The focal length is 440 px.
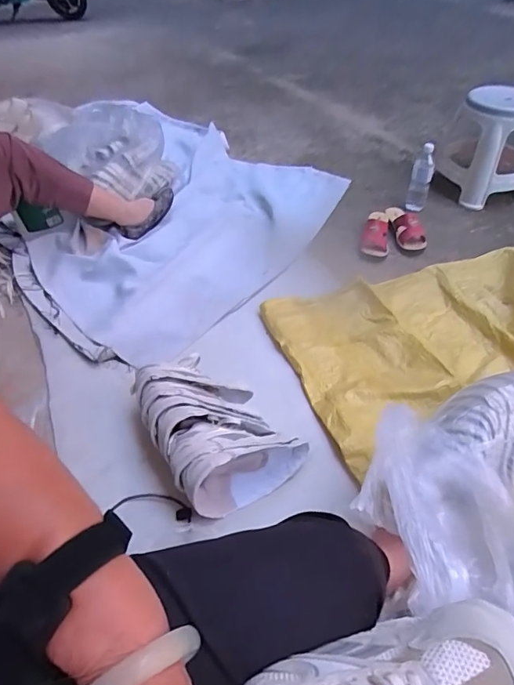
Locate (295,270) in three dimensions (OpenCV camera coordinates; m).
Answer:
(0.114, -0.211, 1.271)

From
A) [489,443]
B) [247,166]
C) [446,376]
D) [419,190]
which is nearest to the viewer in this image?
[489,443]

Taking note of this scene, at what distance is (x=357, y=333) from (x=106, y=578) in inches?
35.68

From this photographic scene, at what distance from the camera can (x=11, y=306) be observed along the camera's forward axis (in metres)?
1.257

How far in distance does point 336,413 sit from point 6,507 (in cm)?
71.4

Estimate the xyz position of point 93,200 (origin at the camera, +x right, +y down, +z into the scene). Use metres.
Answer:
(-0.486, -0.427, 1.343)

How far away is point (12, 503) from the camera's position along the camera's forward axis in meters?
0.242

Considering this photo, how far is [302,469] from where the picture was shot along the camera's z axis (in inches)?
33.35

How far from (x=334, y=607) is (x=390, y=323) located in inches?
31.17

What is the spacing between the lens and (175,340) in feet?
3.579

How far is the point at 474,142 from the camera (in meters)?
1.567

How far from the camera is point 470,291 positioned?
116.2 centimetres

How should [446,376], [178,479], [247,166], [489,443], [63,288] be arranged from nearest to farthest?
[489,443]
[178,479]
[446,376]
[63,288]
[247,166]

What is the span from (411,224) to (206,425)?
921 millimetres

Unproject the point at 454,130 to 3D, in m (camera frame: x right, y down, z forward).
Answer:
(0.724, -0.775, 1.567)

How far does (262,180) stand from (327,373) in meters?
0.943

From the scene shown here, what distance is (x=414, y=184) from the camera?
1.469 m

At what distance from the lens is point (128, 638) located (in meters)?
0.218

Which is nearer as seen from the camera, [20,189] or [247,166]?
[20,189]

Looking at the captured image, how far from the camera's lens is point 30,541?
235mm

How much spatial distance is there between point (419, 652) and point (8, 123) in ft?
4.644

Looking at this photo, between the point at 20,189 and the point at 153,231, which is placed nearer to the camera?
the point at 20,189

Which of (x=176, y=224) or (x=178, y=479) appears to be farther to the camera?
(x=176, y=224)
